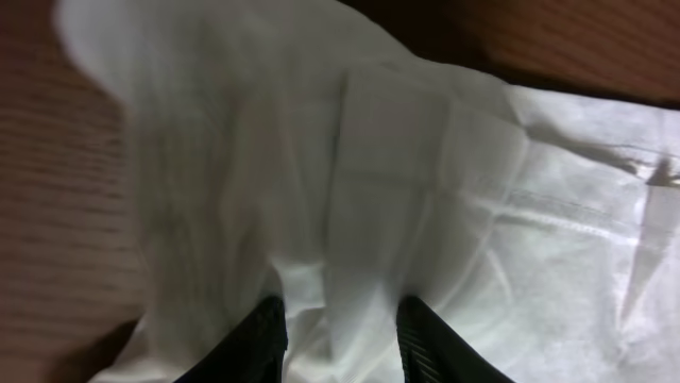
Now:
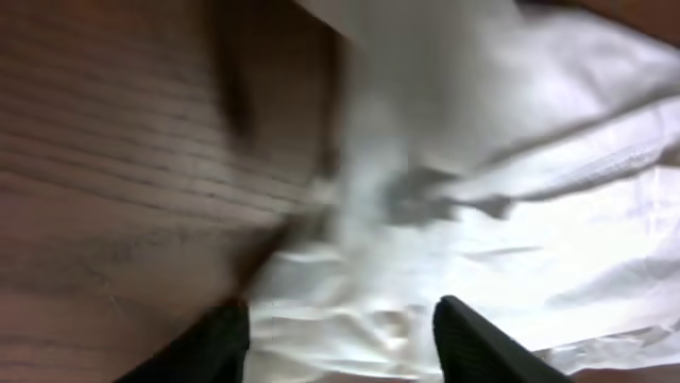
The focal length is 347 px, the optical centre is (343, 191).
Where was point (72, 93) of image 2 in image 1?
[13, 258]
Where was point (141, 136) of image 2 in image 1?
[99, 295]
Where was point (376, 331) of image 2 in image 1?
out of view
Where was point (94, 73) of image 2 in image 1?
[40, 236]
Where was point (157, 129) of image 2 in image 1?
[118, 286]
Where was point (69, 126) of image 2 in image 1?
[9, 291]
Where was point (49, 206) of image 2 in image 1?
out of view
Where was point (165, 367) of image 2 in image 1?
on the gripper
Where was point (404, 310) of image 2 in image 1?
out of view
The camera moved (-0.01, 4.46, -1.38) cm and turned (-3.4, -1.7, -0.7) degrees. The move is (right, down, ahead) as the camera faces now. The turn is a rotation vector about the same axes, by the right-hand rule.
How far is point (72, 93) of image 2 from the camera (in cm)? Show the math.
Same point in image 1: (13, 258)
Lens distortion: small
Corrected for the turn = (13, 258) rotated by (3.4, 1.7, 0.7) degrees = (34, 232)
Disparity in y = 232 - 93 = 139 px
Pixels from centre = 232 - 191 = 41 px
Depth = (focal length * move down - pixels from centre * move ahead) / disparity = (347 * 4.46 - 41 * (-1.38)) / 139 = (1547.62 - (-56.58)) / 139 = 1604.2 / 139 = 11.5 cm
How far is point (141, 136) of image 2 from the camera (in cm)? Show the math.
Same point in image 1: (99, 295)
Lens distortion: small
Corrected for the turn = (99, 295) rotated by (3.4, 1.7, 0.7) degrees = (117, 268)
Disparity in y = 268 - 136 = 132 px
Pixels from centre = 268 - 191 = 77 px
Depth = (focal length * move down - pixels from centre * move ahead) / disparity = (347 * 4.46 - 77 * (-1.38)) / 132 = (1547.62 - (-106.26)) / 132 = 1653.88 / 132 = 12.5 cm
